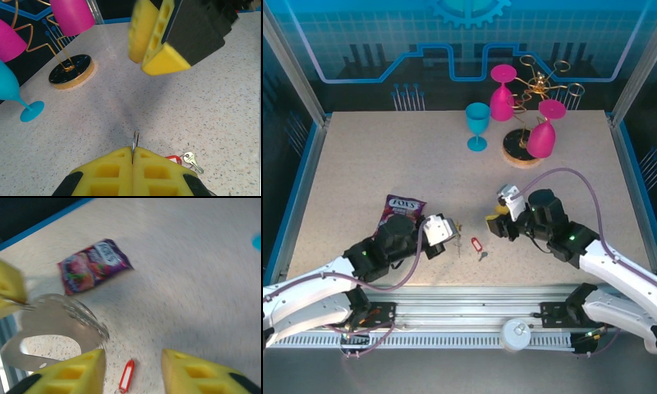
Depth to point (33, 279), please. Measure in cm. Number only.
41.6
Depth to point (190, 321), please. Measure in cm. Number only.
27.9
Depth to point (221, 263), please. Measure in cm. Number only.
33.6
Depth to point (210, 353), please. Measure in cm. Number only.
24.5
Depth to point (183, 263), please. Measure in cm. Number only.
35.6
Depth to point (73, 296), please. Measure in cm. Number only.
35.7
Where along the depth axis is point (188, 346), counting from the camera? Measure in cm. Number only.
25.6
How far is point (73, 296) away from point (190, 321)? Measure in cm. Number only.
24.9
